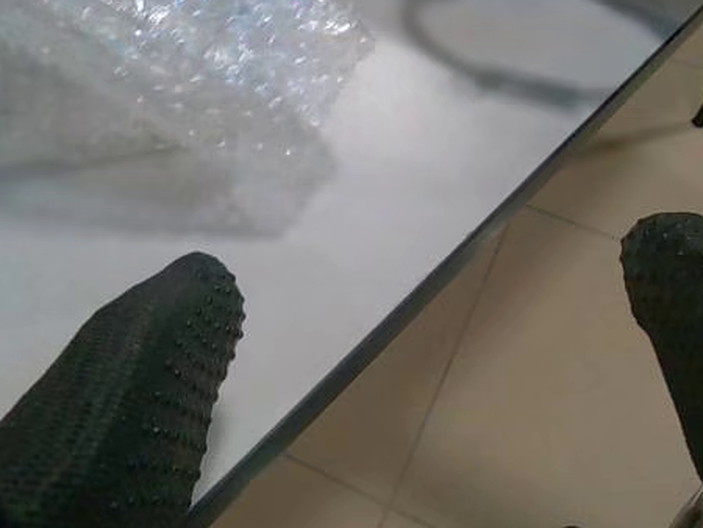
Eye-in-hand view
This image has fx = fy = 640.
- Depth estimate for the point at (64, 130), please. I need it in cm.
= 15.8
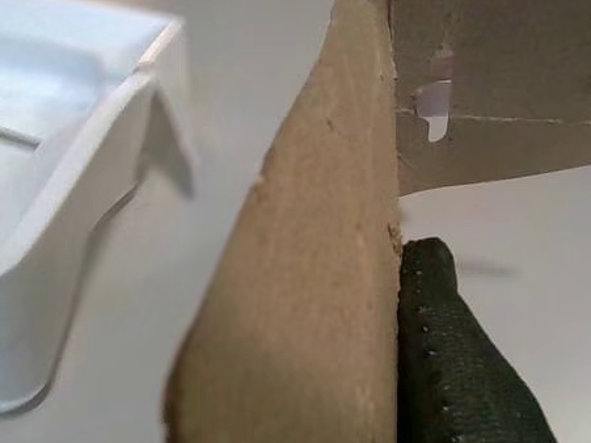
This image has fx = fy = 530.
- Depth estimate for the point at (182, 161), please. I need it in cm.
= 18.7
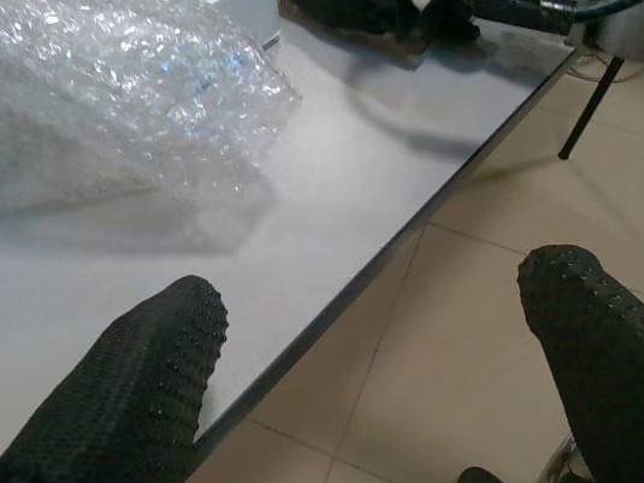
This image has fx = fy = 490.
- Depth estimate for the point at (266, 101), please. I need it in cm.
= 15.4
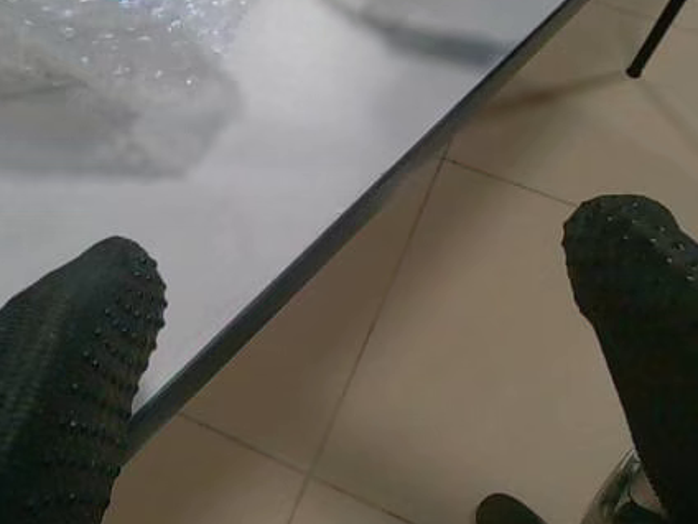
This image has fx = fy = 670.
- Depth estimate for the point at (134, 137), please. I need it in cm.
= 16.6
